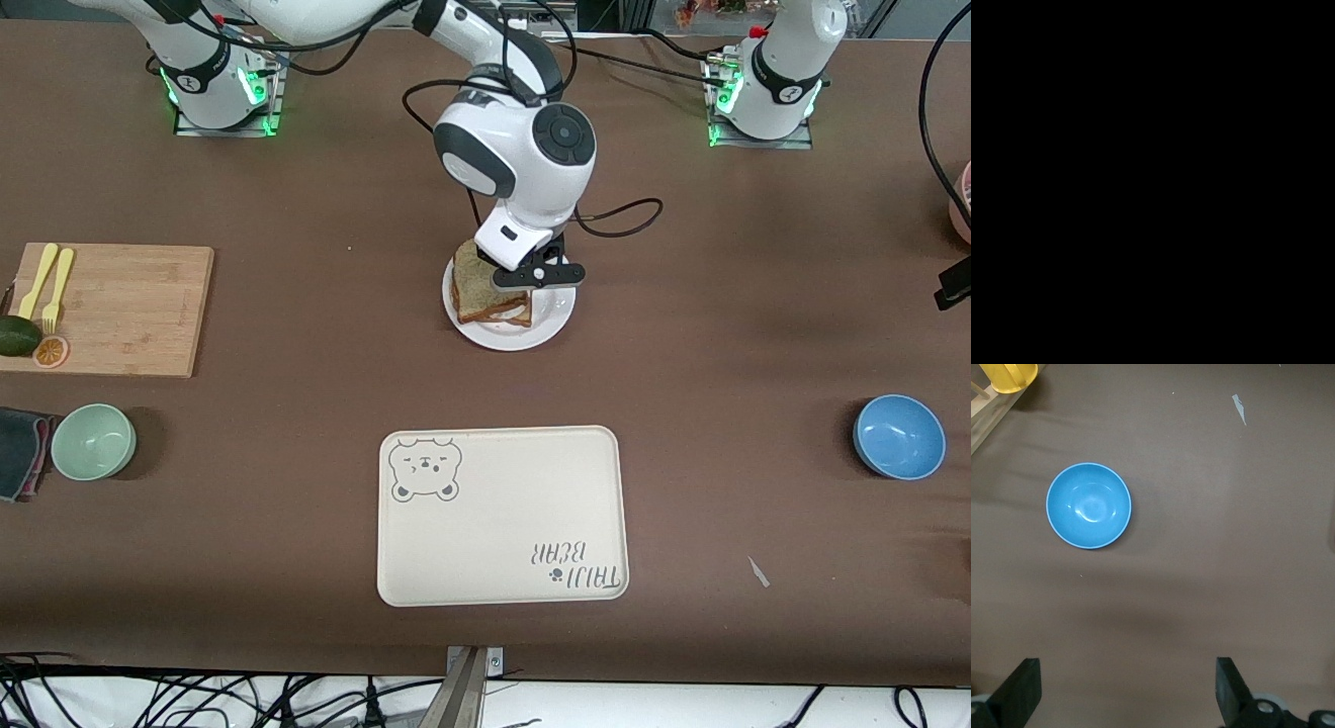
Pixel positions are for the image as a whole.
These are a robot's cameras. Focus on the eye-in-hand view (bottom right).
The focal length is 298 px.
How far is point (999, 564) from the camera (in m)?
0.53
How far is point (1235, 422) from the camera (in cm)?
50.2
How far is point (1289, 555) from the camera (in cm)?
52.8
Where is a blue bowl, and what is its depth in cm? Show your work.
Pixel: (1088, 506)
Endpoints: (1046, 505), (1131, 505)
Size in pixels = 1131 − 1046 = 85 px
Physical size ≈ 13.4 cm
Depth = focal length × physical size / size in pixels = 298 × 13.4 / 85 = 47.0 cm
